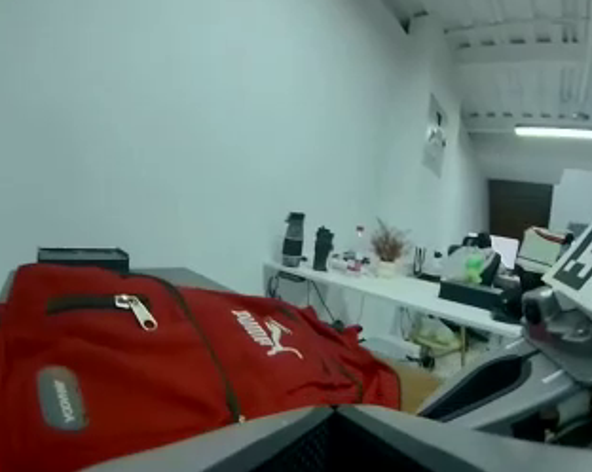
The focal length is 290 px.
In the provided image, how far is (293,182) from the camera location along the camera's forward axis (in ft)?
4.71

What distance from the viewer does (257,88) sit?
121.2cm

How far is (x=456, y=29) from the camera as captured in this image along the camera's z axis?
208.9cm

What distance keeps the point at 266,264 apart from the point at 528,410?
4.209ft

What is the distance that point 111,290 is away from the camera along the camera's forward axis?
233 millimetres

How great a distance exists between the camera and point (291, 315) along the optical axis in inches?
17.02

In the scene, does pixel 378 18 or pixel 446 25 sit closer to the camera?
pixel 378 18

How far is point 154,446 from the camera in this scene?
0.407 feet

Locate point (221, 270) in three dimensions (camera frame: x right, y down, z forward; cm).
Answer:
(-31.9, 14.1, 119.6)

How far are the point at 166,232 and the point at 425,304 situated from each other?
0.95 m

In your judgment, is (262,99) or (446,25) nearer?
(262,99)

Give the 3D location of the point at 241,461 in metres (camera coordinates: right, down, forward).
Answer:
(-0.015, 0.057, 0.059)

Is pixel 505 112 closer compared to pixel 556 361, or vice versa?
pixel 556 361

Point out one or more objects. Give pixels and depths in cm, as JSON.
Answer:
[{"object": "backpack", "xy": [148, 357], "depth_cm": 18.8}]

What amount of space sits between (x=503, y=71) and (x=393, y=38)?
5.064 feet

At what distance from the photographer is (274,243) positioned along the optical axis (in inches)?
54.90

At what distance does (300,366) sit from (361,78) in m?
1.91

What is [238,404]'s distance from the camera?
0.638ft
